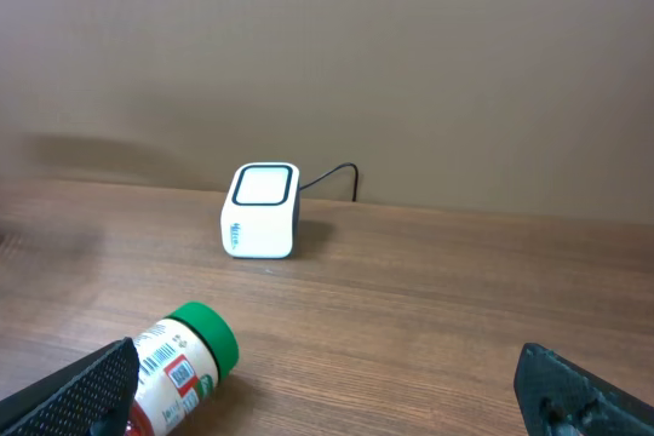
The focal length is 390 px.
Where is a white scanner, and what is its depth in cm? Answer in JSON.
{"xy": [259, 216], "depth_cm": 47.6}
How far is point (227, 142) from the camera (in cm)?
66.7
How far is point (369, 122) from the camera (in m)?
0.593
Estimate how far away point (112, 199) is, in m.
0.691
